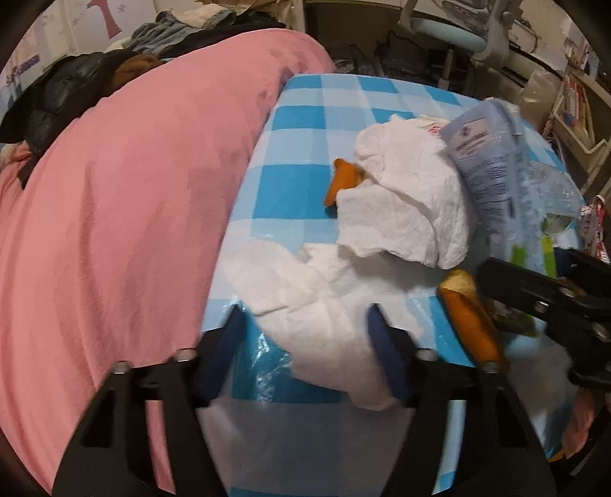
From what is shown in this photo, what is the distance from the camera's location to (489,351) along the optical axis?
0.089 m

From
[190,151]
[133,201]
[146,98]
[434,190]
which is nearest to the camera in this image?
[434,190]

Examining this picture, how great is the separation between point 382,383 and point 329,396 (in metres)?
0.028

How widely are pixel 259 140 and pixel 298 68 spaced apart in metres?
0.260

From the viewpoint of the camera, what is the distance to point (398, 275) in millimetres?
132

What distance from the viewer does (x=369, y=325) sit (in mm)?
111

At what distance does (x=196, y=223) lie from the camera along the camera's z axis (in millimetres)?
150

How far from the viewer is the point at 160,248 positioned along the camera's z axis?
0.433 feet

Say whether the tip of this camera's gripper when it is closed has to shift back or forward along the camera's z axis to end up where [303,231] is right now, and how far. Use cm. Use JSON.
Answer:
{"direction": "forward", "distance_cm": 2.0}

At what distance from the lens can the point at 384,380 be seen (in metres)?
0.101

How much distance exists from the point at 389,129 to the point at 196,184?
0.483 ft

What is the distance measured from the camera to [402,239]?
111mm

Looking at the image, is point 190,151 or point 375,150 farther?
point 190,151

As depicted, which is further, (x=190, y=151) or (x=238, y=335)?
(x=190, y=151)

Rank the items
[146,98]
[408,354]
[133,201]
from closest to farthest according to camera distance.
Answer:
[408,354] < [133,201] < [146,98]

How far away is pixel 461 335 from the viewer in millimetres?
103

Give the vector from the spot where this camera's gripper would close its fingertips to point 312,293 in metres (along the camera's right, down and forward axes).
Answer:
(0.004, -0.011, -0.007)

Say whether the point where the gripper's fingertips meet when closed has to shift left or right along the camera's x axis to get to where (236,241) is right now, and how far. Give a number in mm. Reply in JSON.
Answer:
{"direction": "left", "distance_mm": 44}

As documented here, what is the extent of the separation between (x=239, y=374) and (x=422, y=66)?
162.1 centimetres

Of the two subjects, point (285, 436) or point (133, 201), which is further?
point (133, 201)

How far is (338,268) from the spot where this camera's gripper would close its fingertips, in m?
0.031

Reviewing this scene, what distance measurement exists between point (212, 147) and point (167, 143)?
41 millimetres

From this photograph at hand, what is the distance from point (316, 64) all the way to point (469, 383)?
22.38 inches

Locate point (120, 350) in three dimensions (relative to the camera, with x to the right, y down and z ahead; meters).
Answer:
(-0.106, 0.059, 0.096)

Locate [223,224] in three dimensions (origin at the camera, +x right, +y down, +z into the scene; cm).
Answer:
(-5.7, -1.8, 16.1)

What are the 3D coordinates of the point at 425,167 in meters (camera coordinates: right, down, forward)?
(0.067, -0.044, 0.111)

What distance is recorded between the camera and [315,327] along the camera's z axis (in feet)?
0.375
